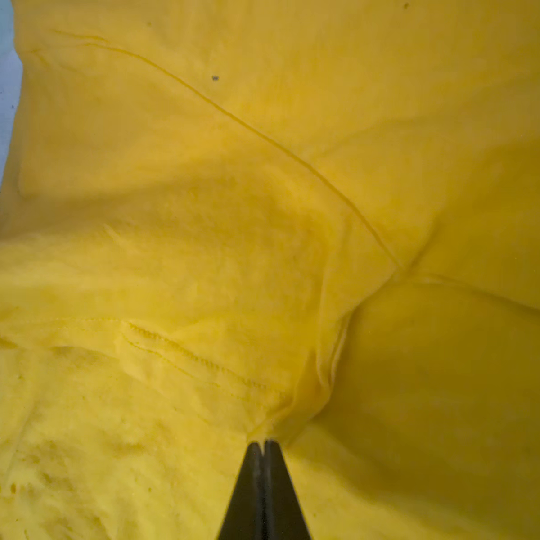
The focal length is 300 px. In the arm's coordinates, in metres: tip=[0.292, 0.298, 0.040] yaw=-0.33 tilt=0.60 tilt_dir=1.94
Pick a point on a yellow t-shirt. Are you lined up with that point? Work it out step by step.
Yellow t-shirt: pixel (344, 227)
Where the gripper would land if lowered vertically: (281, 428)
Offset right in the picture ~ 0.023 m
Offset up in the picture ~ 0.067 m
Picture right, in the arm's axes = (cos(yaw), sin(yaw)) = (cos(-0.33), sin(-0.33)) = (0.946, -0.324)
Picture up, in the arm's axes = (-sin(yaw), cos(yaw)) = (0.324, 0.946)
Move = offset right * picture right + offset up * picture up = 0.023 * (0.946, -0.324) + 0.067 * (0.324, 0.946) = (0.043, 0.056) m
Target = tip + move = (0.292, 0.298) + (0.043, 0.056) = (0.335, 0.354) m
Distance to move = sqrt(0.043**2 + 0.056**2) = 0.071 m
Lined up (within 0.02 m)? 0.071 >= 0.02, so no
